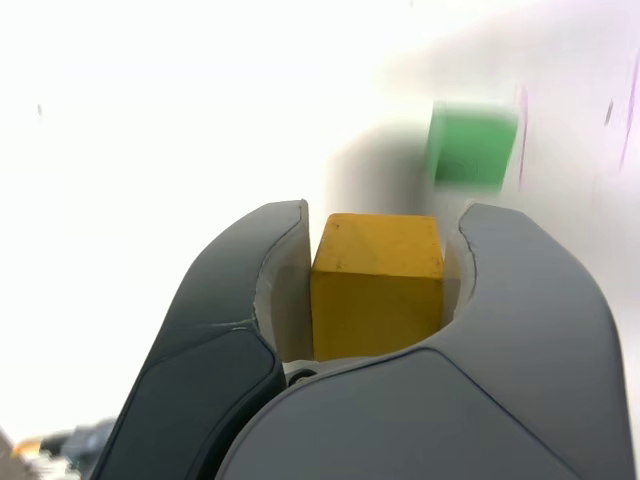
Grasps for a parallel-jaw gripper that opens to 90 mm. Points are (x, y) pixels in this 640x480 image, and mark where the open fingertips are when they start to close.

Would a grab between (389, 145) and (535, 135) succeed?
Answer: Yes

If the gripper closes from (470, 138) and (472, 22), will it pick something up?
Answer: No

